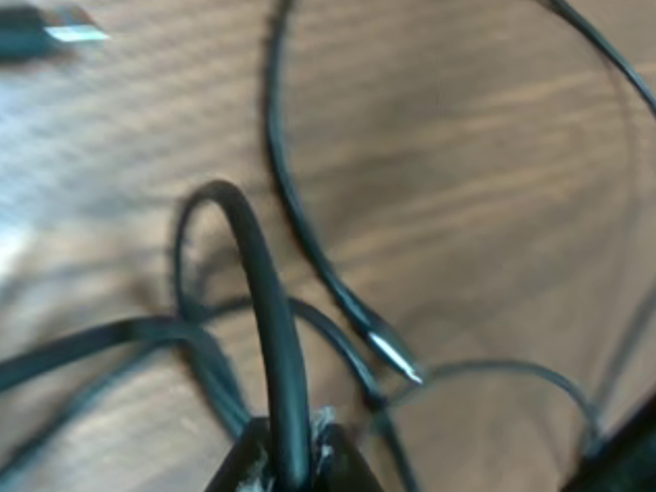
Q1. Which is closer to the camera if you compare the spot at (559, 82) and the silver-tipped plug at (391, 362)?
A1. the silver-tipped plug at (391, 362)

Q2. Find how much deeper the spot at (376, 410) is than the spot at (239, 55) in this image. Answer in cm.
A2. roughly 3.0 cm

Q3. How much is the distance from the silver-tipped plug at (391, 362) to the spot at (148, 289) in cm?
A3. roughly 8.9 cm

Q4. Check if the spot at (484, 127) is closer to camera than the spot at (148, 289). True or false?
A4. false

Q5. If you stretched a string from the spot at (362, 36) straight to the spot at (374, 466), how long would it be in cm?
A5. roughly 14.8 cm

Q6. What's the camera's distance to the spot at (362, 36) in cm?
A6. roughly 23.5 cm

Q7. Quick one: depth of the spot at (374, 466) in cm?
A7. roughly 23.0 cm

